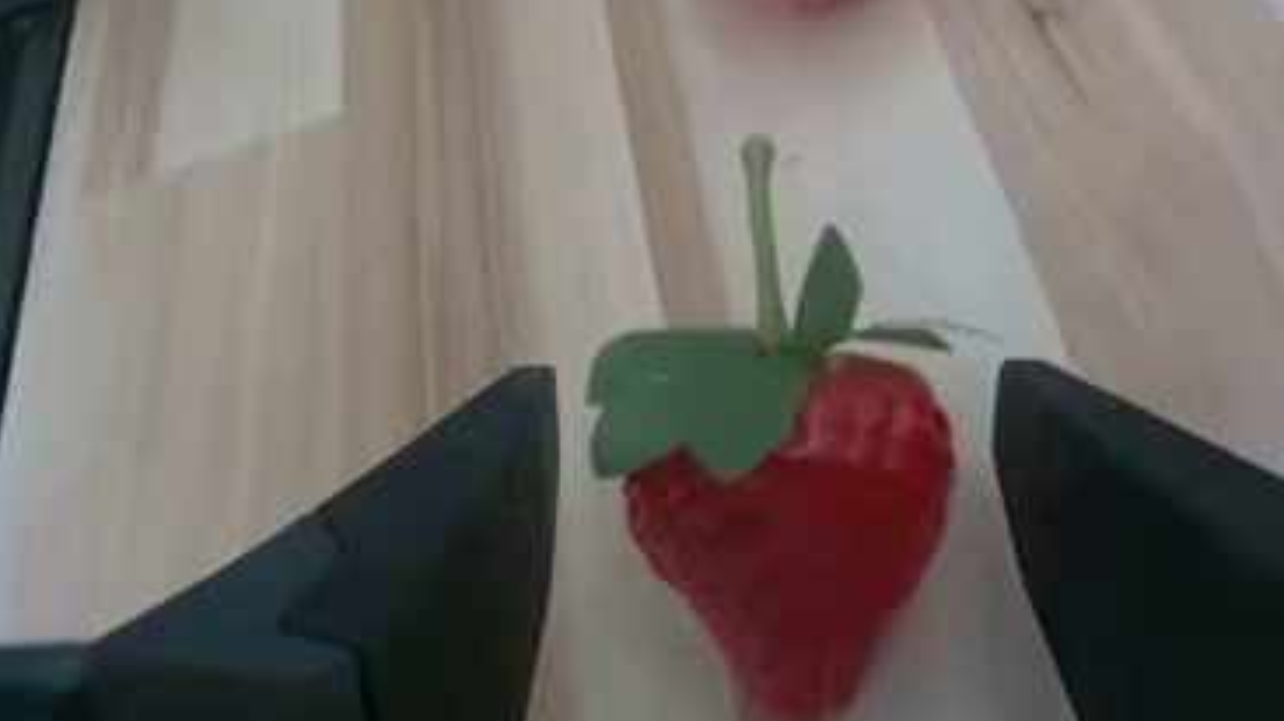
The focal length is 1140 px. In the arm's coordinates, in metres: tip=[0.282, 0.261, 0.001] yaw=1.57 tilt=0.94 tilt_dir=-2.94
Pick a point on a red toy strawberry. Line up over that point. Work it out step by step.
Red toy strawberry: at (781, 491)
Spot straight below the gripper: (783, 402)
Gap right in the image ≈ 0.000 m
Gap up in the image ≈ -0.010 m
Image right, in the arm's axes = (cos(yaw), sin(yaw)) = (cos(1.57), sin(1.57)) = (0.001, 1.000)
Image up, in the arm's axes = (-sin(yaw), cos(yaw)) = (-1.000, 0.001)
Move = gap right × image right + gap up × image up = 0.000 × (0.001, 1.000) + (-0.010) × (-1.000, 0.001) = (0.010, 0.000) m
New position = tip + move = (0.282, 0.261) + (0.010, 0.000) = (0.292, 0.261) m
Distance to move = √(0.010² + 0.000²) = 0.010 m
Lined up before moving (within 0.02 m)? 0.010 < 0.02, so yes
